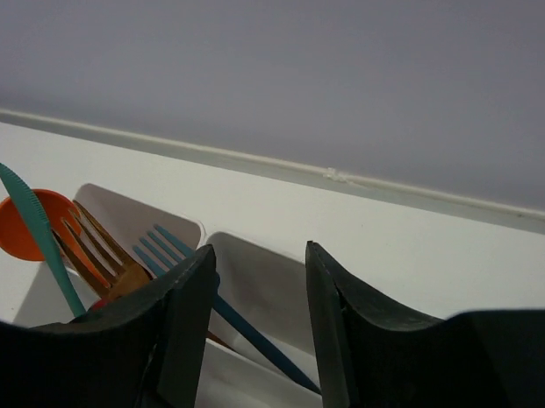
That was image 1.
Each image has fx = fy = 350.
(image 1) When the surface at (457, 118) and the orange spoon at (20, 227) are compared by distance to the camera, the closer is the orange spoon at (20, 227).
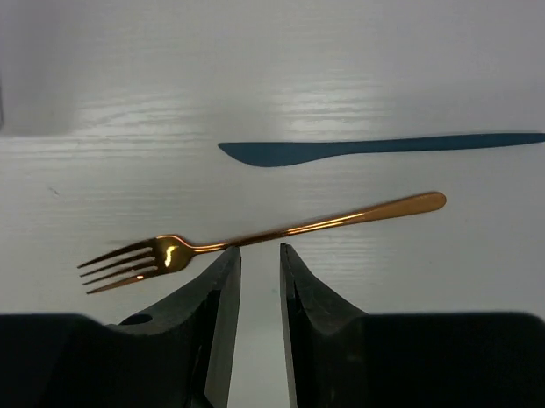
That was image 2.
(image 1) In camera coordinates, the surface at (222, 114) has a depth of 399 mm.
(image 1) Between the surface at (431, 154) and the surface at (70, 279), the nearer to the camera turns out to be the surface at (70, 279).
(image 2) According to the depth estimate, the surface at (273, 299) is 221 mm from the camera.
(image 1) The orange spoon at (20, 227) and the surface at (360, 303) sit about 192 mm from each other.
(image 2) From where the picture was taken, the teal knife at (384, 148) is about 204 mm away.
